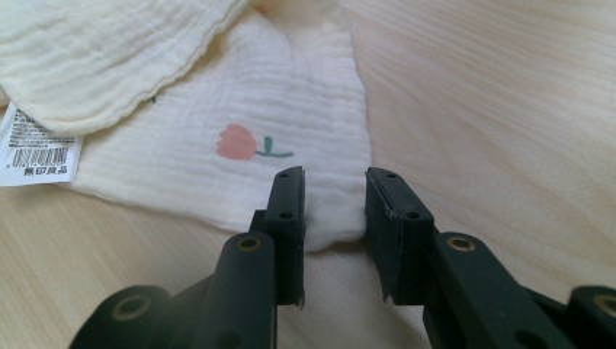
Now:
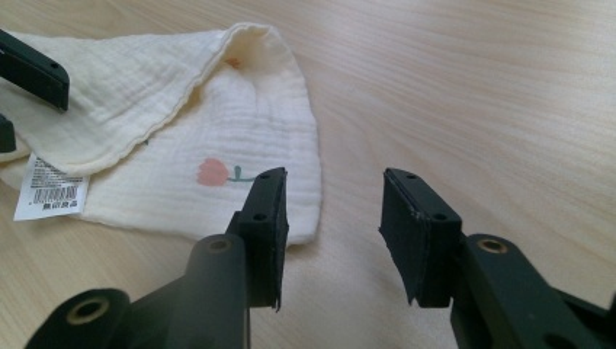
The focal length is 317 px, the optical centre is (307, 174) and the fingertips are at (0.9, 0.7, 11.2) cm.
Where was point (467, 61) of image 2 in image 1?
[547, 26]
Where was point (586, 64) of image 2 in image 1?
out of view
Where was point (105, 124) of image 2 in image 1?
[102, 73]
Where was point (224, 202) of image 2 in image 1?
[250, 181]
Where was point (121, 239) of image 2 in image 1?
[121, 217]
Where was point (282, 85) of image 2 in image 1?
[322, 41]
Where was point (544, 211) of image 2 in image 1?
out of view
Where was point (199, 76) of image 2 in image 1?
[222, 21]
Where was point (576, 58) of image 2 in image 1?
out of view
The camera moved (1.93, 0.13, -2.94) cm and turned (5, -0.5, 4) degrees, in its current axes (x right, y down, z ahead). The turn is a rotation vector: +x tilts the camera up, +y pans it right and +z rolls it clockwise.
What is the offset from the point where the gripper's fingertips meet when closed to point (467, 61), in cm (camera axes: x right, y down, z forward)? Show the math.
In image 1: (547, 26)
Lens distortion: small
With the camera's turn undone = (547, 26) rotated by (-5, 0.5, -4) degrees = (533, 42)
Parallax in x = 533 - 467 = 66 px
Pixels from centre = 533 - 307 = 226 px
Depth = (focal length × move right - pixels from centre × move ahead) / parallax = (317 × 1.93 - 226 × (-2.94)) / 66 = (611.81 - (-664.44)) / 66 = 1276.25 / 66 = 19.3 cm
Right of the camera = (x - centre x) × depth / focal length = (467 - 307) × 19.3 / 317 = 9.7 cm
Down from the camera = (y - centre y) × depth / focal length = (61 - 174) × 19.3 / 317 = -6.9 cm
Offset = (right, down, depth) - fingertips = (9.7, -6.9, 19.3) - (0.9, 0.7, 11.2) = (8.8, -7.6, 8.1) cm
Would closing now pinch that exact spot? no
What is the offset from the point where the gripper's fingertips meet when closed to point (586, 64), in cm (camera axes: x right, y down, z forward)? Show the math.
In image 1: out of view, so can't triangulate
Depth ≈ 17.5 cm
Right of the camera = (x - centre x) × depth / focal length = (586 - 307) × 17.5 / 317 = 15.4 cm
Down from the camera = (y - centre y) × depth / focal length = (64 - 174) × 17.5 / 317 = -6.1 cm
Offset = (right, down, depth) - fingertips = (15.4, -6.1, 17.5) - (0.9, 0.7, 11.2) = (14.5, -6.8, 6.3) cm
Would closing now pinch that exact spot? no
